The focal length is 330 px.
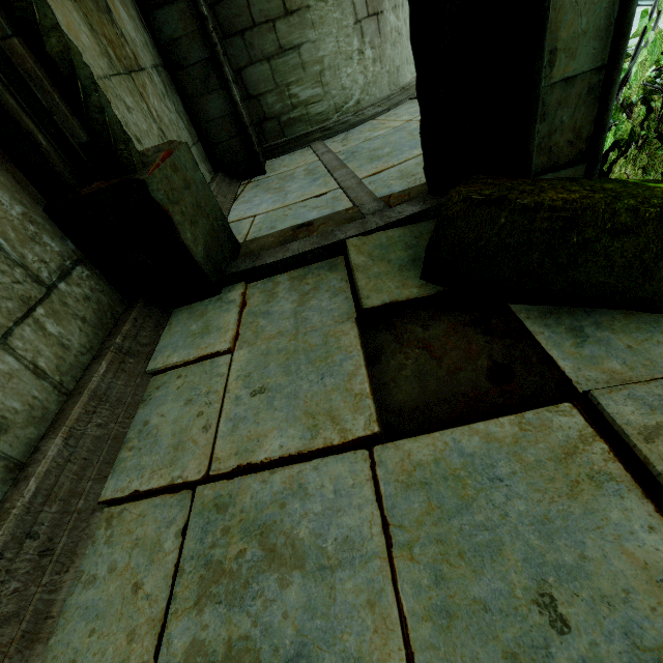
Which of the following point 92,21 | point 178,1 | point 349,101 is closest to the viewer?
point 92,21

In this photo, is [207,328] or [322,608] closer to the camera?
[322,608]

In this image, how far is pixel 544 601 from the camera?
2.93ft

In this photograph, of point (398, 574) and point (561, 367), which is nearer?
point (398, 574)

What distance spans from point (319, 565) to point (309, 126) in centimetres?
643

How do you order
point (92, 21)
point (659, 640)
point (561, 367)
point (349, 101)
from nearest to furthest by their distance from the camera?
point (659, 640), point (561, 367), point (92, 21), point (349, 101)

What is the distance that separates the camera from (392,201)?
3.10m

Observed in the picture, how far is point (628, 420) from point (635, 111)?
2.56 m

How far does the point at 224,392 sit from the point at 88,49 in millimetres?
3423

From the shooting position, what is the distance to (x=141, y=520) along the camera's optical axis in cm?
143

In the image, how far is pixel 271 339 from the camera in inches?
81.7

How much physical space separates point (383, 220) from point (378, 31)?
5.12m

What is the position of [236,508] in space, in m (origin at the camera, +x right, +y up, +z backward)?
(-0.38, -0.71, -1.33)

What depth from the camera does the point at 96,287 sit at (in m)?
2.30

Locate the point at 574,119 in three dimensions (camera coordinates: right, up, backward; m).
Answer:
(1.47, 1.28, -2.00)

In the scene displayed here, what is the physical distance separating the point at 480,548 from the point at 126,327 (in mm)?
2376

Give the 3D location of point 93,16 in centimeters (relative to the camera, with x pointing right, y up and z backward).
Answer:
(-226, 300, -316)

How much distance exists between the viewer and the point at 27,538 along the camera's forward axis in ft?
4.47

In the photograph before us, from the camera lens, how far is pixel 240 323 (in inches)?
90.2

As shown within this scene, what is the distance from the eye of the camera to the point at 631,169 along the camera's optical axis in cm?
271

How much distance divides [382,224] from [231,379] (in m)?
1.56

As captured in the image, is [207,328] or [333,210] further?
[333,210]

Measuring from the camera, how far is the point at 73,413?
69.4 inches
